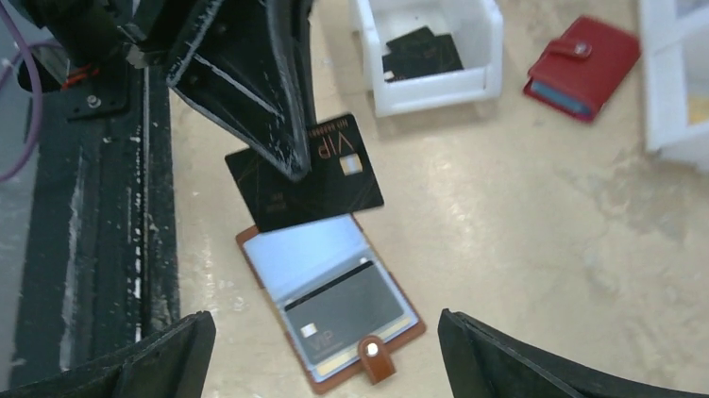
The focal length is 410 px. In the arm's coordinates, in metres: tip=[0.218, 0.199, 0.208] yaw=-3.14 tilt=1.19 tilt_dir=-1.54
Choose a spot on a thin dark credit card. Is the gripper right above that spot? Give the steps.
Thin dark credit card: pixel (337, 190)
Going straight down, the gripper lands at: (348, 353)
Offset right in the picture ≈ 0.000 m
Offset up in the picture ≈ 0.075 m
Picture right, in the arm's axes = (cos(yaw), sin(yaw)) = (cos(-3.14), sin(-3.14)) = (-1.000, -0.002)
Picture up, in the arm's axes = (-sin(yaw), cos(yaw)) = (0.002, -1.000)
Move = offset right × picture right + offset up × picture up = 0.000 × (-1.000, -0.002) + 0.075 × (0.002, -1.000) = (0.000, -0.075) m
Goal = tip + move = (0.218, 0.199) + (0.000, -0.075) = (0.218, 0.124) m
Length of the move = √(0.000² + (-0.075)²) = 0.075 m
Lined up (within 0.02 m)? 0.075 ≥ 0.02, so no
